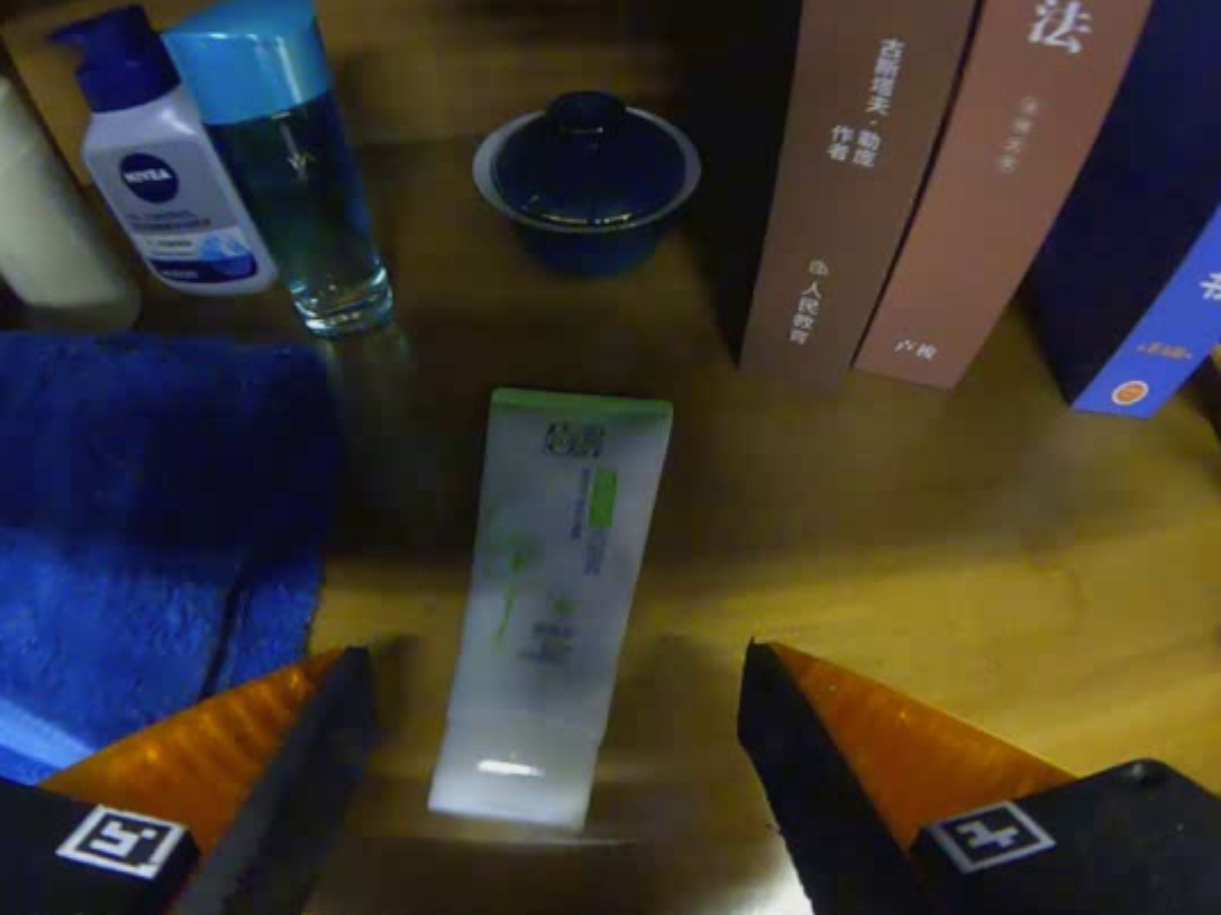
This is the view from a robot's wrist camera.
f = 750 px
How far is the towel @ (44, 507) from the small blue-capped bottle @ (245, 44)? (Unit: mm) Roughly 140 millimetres.
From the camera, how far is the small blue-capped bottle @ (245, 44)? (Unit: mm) Roughly 157 millimetres from the viewpoint.
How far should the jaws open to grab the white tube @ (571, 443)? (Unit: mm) About 43 millimetres across.
